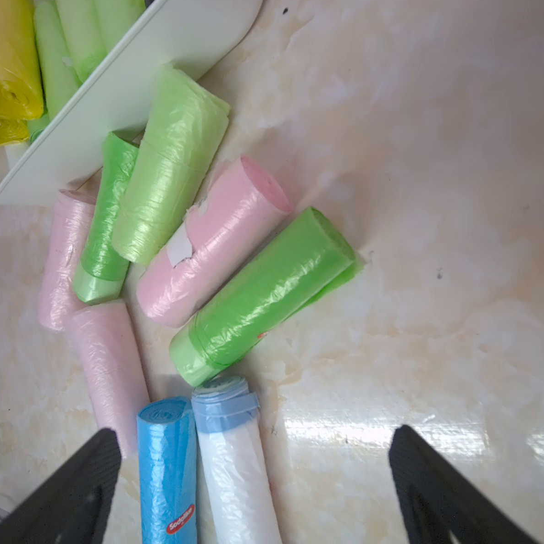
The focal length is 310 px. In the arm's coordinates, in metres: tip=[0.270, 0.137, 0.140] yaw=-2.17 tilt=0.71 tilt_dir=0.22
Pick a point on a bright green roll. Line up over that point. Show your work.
Bright green roll: at (186, 126)
Going straight down, the gripper lands at: (354, 352)
Gap right in the image ≈ -0.102 m
Gap up in the image ≈ 0.144 m
Image right, in the arm's axes = (cos(yaw), sin(yaw)) = (cos(-2.17), sin(-2.17)) = (-0.564, -0.826)
Image up, in the arm's axes = (-sin(yaw), cos(yaw)) = (0.826, -0.564)
Move = gap right · image right + gap up · image up = -0.102 · (-0.564, -0.826) + 0.144 · (0.826, -0.564) = (0.176, 0.003) m
Target = tip + move = (0.270, 0.137) + (0.176, 0.003) = (0.446, 0.140) m
Length of the move = √(0.176² + 0.003²) = 0.176 m
Lined up before the move (within 0.02 m)? 0.176 ≥ 0.02, so no
